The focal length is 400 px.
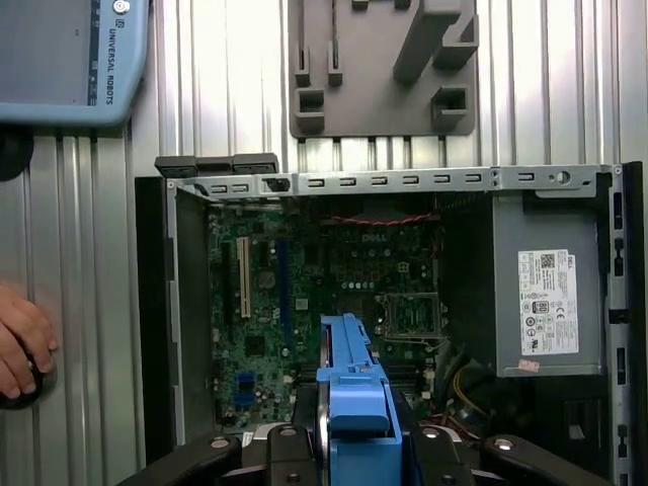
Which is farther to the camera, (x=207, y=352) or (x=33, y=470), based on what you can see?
(x=33, y=470)

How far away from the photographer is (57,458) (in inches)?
18.07

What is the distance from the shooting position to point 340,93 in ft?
1.467

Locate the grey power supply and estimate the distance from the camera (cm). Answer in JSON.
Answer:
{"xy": [547, 294], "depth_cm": 29.5}

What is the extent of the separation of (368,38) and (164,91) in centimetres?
23.8

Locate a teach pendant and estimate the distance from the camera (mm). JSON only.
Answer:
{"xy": [61, 61], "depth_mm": 423}

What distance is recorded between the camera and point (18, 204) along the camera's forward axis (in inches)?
17.86

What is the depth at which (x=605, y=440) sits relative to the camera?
29.3 cm

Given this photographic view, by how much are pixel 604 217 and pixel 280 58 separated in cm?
35.9

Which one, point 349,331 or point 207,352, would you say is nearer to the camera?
point 349,331

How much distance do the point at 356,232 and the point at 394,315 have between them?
98 mm

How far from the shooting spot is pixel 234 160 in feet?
0.980

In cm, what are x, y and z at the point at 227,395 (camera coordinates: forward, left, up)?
(43.6, 10.6, -16.1)

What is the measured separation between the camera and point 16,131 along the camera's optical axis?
44.5cm

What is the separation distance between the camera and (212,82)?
0.454 meters

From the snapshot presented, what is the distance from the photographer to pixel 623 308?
0.284 metres

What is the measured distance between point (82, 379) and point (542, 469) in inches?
19.74

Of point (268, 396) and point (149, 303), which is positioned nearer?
point (149, 303)

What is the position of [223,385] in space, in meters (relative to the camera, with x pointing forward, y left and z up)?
(0.436, 0.110, -0.150)
